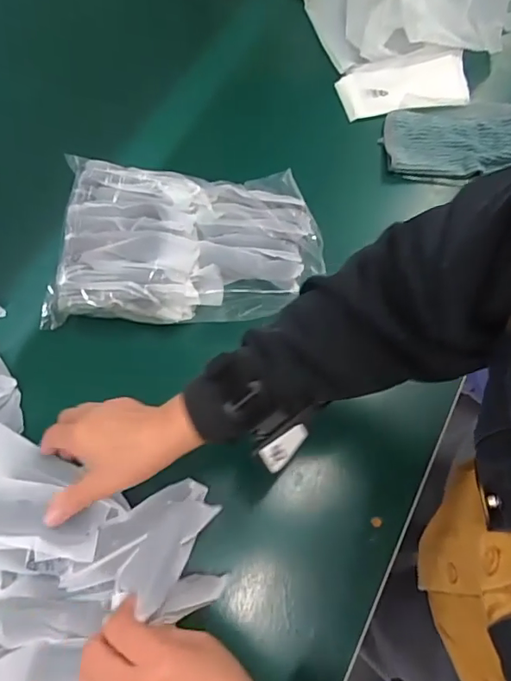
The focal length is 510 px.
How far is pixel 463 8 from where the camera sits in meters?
0.723

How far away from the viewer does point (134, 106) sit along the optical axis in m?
1.041

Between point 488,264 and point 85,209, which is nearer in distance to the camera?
point 488,264

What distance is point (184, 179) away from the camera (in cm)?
60.5

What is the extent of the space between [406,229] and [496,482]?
0.184 meters

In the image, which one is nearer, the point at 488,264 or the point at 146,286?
the point at 488,264

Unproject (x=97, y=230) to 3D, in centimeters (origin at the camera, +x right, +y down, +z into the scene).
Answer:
(-17.4, -12.0, 56.6)

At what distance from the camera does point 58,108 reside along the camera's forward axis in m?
1.037

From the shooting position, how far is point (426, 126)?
28.56 inches

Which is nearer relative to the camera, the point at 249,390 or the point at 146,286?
the point at 249,390

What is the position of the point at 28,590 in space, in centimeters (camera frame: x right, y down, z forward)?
(-20.2, 22.4, 44.7)

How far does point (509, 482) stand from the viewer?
24.9 centimetres

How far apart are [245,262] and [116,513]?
310 mm

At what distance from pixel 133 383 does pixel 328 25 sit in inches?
24.95

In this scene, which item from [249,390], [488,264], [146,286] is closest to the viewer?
[488,264]

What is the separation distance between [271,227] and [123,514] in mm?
362

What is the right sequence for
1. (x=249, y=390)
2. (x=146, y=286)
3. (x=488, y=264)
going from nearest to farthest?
1. (x=488, y=264)
2. (x=249, y=390)
3. (x=146, y=286)

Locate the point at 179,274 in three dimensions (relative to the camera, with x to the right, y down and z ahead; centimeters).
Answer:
(-8.1, -7.0, 55.0)

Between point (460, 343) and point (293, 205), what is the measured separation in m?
0.341

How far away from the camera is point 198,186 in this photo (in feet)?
2.045

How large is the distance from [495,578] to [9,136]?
1205 mm

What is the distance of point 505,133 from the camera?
71.5cm

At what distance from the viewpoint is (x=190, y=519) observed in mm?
462
